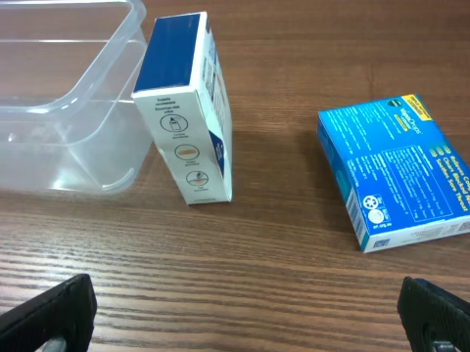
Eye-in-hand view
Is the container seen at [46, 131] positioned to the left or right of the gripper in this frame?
left
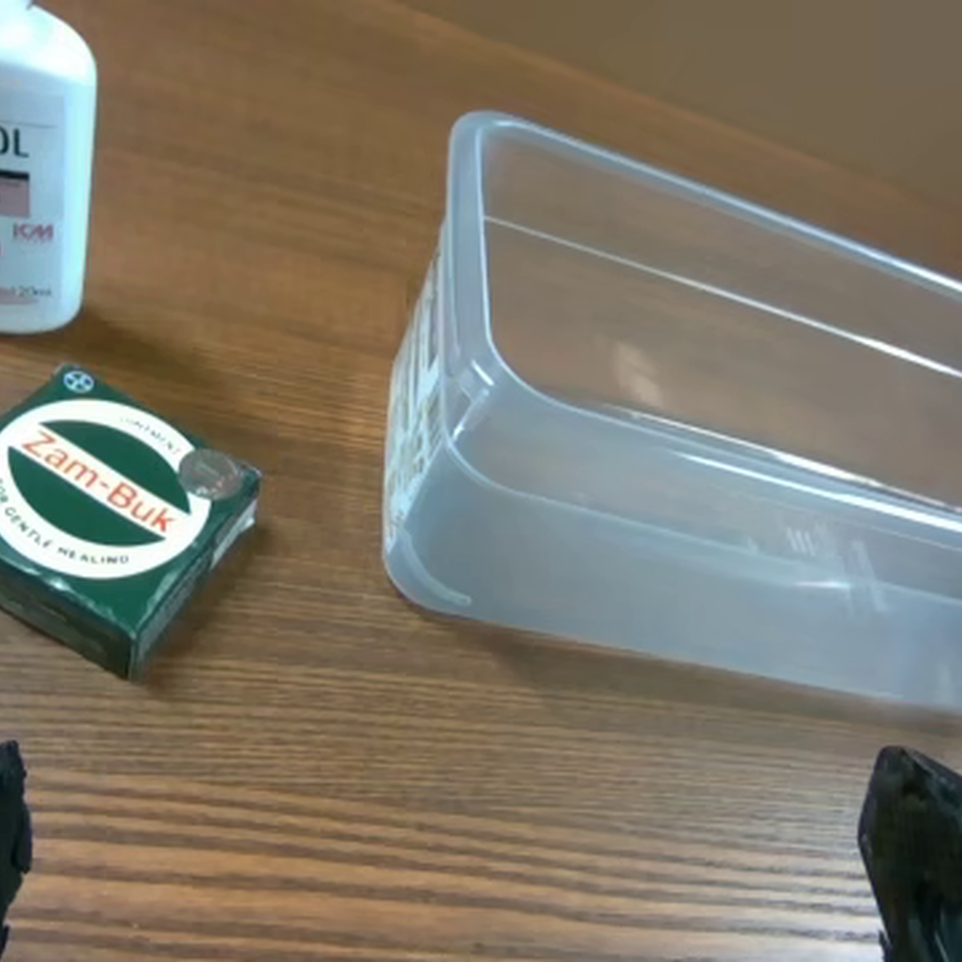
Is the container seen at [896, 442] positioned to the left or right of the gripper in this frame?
right
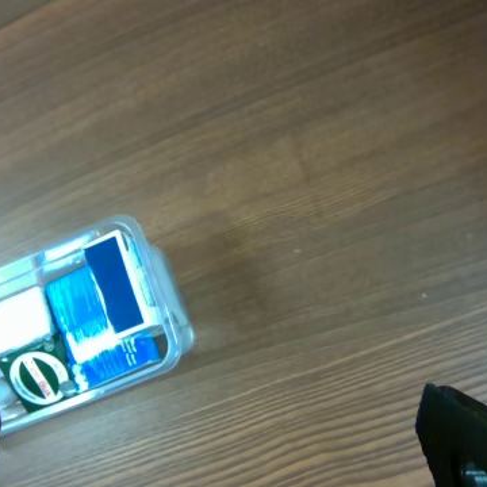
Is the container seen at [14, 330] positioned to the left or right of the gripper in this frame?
left
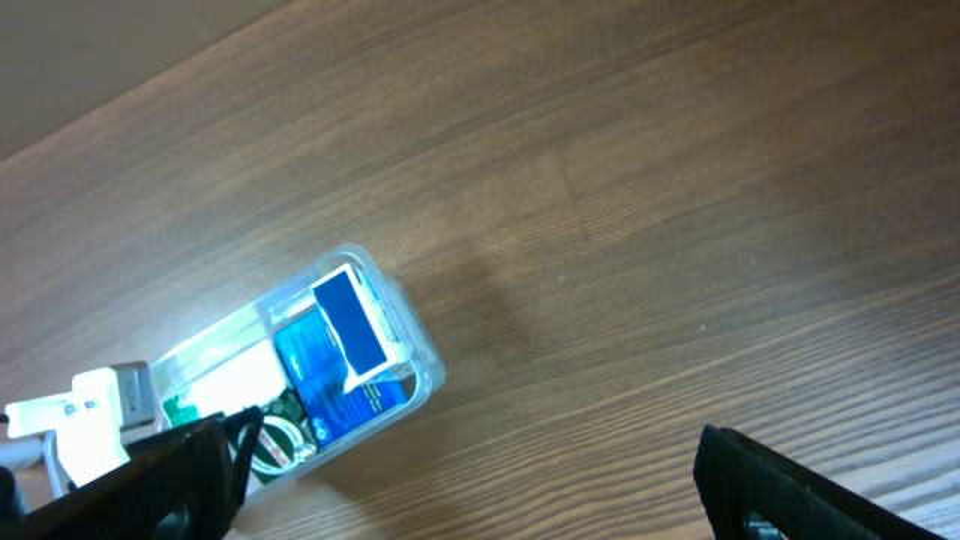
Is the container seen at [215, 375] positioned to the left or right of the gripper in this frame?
left
